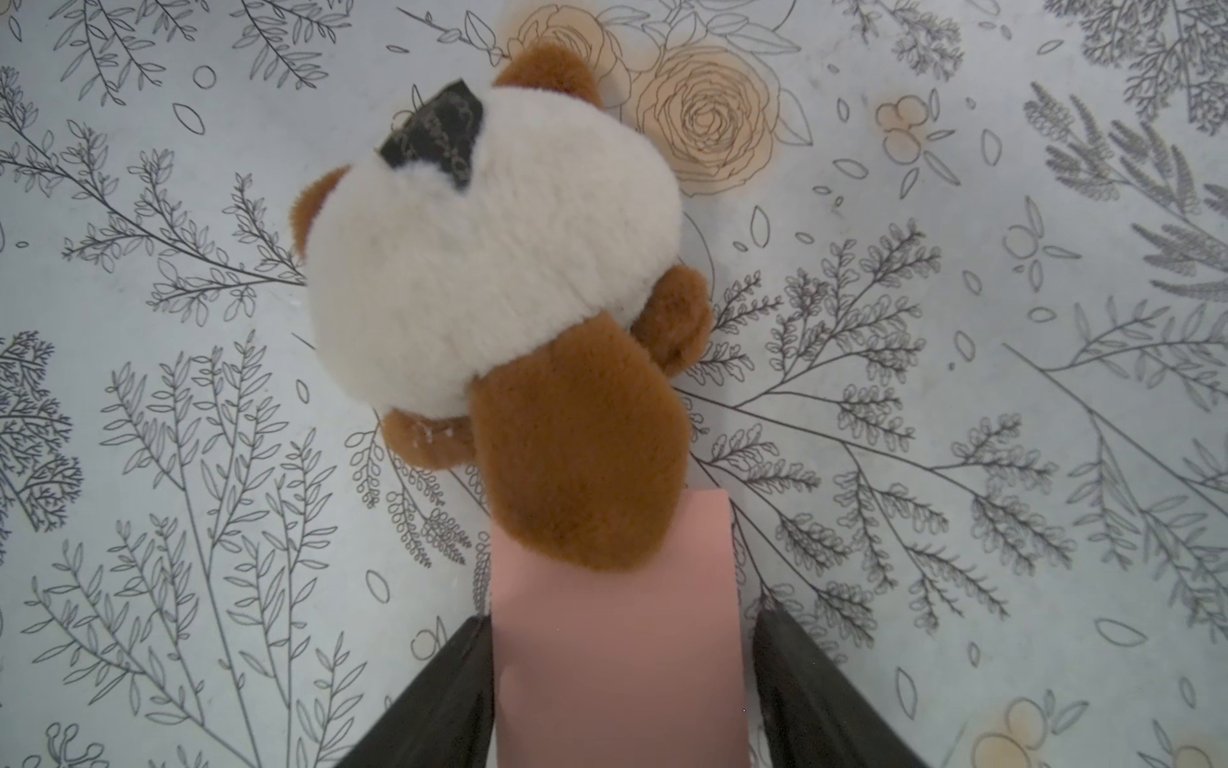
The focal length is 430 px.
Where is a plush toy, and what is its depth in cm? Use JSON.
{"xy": [492, 278], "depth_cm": 7.2}
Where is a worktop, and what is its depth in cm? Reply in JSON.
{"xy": [199, 464], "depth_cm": 10.3}
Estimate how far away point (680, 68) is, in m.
0.113
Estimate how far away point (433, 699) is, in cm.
6.9
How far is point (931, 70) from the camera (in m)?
0.112
